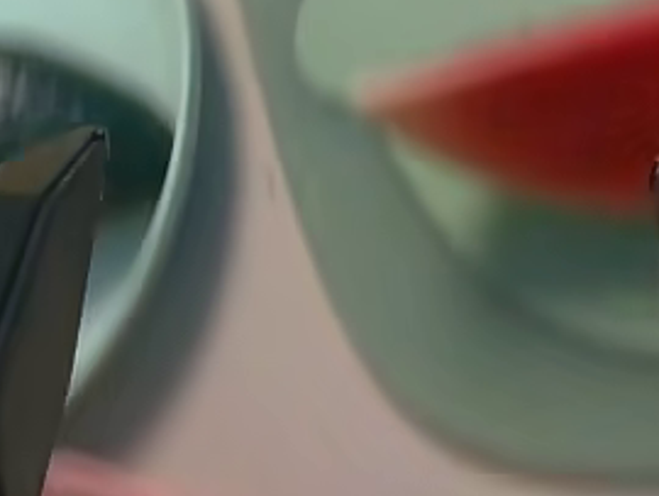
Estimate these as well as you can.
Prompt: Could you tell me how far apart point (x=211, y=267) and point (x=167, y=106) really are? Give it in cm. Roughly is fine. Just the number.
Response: 4

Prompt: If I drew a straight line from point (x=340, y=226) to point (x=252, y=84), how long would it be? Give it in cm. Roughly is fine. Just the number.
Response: 4

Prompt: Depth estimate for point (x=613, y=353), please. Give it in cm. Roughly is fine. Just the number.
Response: 20

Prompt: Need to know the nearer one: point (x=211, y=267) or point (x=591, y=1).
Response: point (x=591, y=1)

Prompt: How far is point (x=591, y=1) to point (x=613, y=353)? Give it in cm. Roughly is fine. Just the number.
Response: 7

